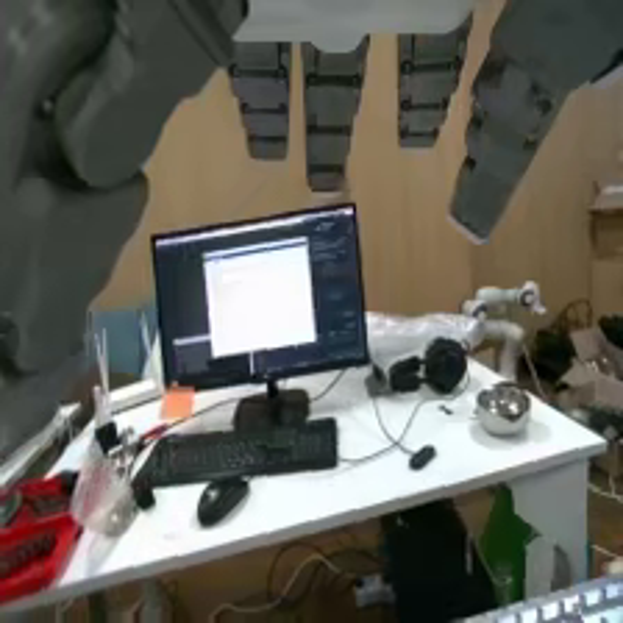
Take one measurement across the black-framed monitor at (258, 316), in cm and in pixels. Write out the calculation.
Real span ≈ 54.0 cm
Endpoints: (159, 326), (364, 307)
Apparent span = sqrt((364 - 159)^2 + (326 - 307)^2) = 206 px
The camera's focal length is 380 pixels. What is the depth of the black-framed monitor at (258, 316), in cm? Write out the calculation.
Depth = focal length * real span / apparent span = 380 * 54.0 / 206 = 99.6 cm
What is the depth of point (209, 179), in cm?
256.7
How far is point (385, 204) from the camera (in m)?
2.602
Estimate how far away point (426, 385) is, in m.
1.038
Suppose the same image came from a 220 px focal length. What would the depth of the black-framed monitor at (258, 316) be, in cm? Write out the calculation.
Depth = focal length * real span / apparent span = 220 * 54.0 / 206 = 57.7 cm
